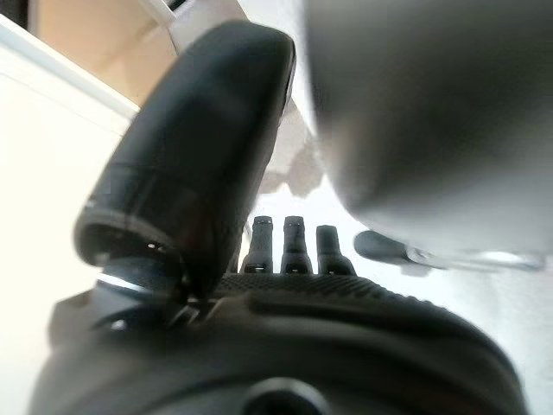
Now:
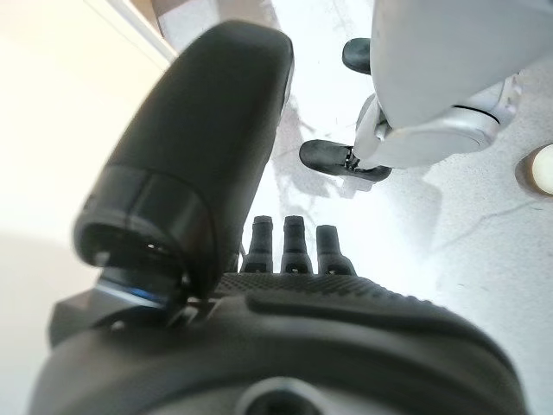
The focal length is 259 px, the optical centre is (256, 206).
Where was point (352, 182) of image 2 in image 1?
[397, 267]
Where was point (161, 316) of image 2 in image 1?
on the gripper
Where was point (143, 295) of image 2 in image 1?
moved
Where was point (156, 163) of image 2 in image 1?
on the gripper
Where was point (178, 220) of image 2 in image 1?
on the gripper
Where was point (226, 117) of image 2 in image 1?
on the gripper
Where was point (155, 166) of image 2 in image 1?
on the gripper
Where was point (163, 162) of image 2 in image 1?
on the gripper
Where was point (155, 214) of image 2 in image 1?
on the gripper
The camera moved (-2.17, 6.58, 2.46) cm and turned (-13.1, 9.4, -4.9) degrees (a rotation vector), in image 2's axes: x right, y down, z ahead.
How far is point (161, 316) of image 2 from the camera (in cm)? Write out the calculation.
Match in image 1: it moves with the camera, so can't triangulate
Depth by eye ~ 5.8 cm
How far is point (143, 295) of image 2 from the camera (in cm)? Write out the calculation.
Match in image 1: it moved, so can't triangulate
Depth by eye ~ 5.8 cm
